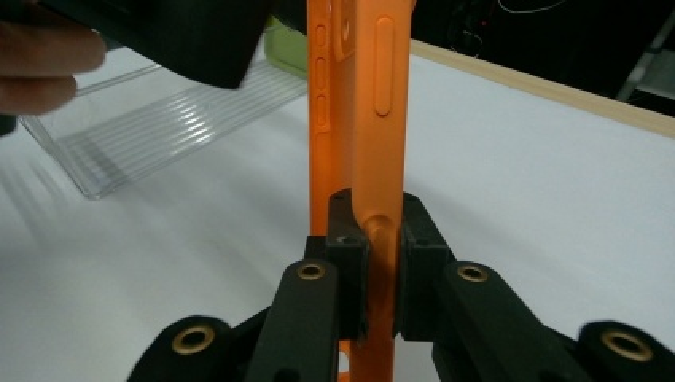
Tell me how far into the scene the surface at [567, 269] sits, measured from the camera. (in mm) 201
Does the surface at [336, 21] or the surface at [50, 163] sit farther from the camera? surface at [50, 163]
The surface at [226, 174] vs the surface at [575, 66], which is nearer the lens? surface at [226, 174]
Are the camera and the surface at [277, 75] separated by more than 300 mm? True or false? True.
